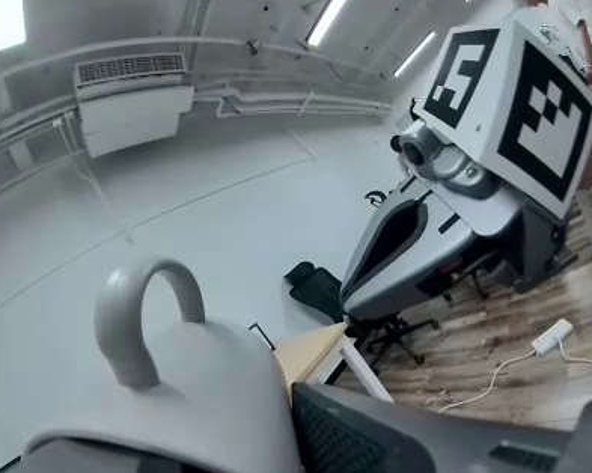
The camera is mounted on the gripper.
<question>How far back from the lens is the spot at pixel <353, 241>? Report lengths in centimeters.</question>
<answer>about 265.5 centimeters</answer>
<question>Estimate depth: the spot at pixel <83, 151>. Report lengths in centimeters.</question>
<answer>about 145.1 centimeters</answer>
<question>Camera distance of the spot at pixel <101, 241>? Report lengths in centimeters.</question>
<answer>about 134.6 centimeters</answer>
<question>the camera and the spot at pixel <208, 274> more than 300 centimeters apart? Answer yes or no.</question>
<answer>no</answer>
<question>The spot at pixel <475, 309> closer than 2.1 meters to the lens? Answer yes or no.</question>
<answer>yes</answer>
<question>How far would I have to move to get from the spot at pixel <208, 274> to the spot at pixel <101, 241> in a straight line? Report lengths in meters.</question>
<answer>about 0.864 meters</answer>
